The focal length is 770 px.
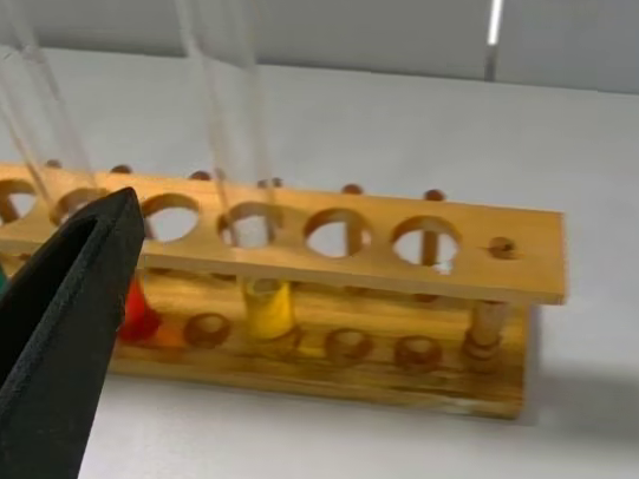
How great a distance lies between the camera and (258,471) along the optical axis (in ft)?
0.977

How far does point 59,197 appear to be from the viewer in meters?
0.265

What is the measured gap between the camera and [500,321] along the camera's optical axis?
11.00 inches

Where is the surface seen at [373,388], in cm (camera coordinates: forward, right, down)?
(30.4, 2.2, 5.9)

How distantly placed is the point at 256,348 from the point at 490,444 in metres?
0.101

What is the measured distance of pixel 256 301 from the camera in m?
0.288

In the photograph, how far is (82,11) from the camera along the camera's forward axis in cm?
47.1

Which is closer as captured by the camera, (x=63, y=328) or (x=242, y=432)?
(x=63, y=328)

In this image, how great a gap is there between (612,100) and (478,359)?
20.7 centimetres

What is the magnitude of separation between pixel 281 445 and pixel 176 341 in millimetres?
62

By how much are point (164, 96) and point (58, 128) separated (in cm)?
21.3

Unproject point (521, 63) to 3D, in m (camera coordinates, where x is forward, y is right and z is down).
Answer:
(0.430, 0.115, -0.101)

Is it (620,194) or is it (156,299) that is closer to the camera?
(156,299)

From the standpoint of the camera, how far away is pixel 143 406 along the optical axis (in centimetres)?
32.0

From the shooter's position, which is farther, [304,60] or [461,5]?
[304,60]

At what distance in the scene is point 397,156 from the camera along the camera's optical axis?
1.336ft

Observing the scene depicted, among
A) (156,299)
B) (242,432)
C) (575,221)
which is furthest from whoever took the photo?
(575,221)

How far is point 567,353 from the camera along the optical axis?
0.322 metres

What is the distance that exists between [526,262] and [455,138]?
0.586ft

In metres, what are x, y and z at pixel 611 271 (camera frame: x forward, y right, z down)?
(0.348, 0.135, 0.015)

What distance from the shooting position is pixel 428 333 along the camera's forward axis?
12.48 inches

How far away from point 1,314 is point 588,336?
10.98 inches

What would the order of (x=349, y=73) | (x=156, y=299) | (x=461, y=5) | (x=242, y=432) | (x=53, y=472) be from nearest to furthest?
(x=53, y=472), (x=242, y=432), (x=156, y=299), (x=461, y=5), (x=349, y=73)
